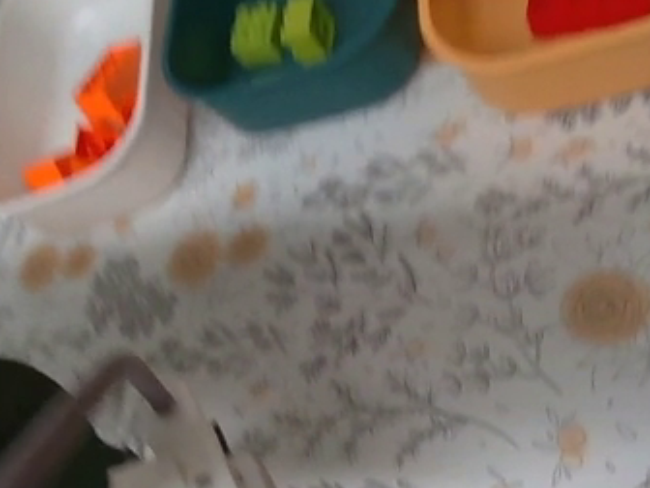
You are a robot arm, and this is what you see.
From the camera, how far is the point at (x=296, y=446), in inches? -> 16.0
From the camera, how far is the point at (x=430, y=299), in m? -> 0.408
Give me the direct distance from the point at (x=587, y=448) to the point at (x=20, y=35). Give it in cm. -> 53.3
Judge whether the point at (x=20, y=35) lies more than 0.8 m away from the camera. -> no
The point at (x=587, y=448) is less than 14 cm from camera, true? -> no
